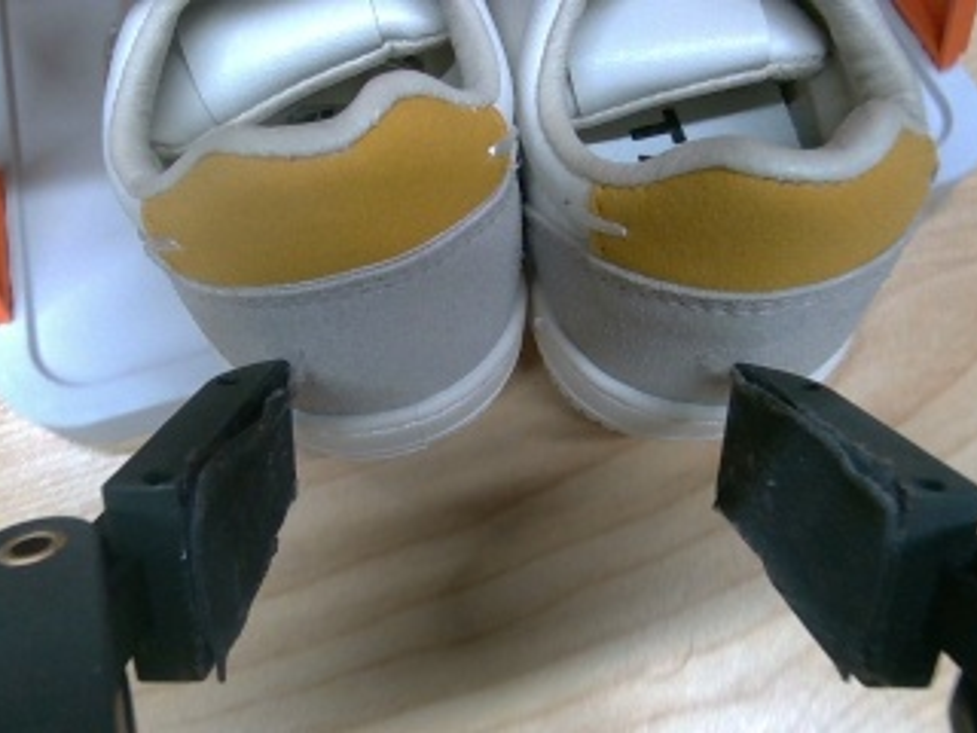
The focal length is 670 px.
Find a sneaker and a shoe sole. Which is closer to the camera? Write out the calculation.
Sneaker: at (312, 145), depth ≈ 7.5 cm
Shoe sole: at (389, 435), depth ≈ 11.1 cm
Compare the depths: 7.5 < 11.1
Closer: sneaker
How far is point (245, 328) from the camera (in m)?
0.093
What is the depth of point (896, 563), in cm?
6.7
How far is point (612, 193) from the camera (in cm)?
8.2
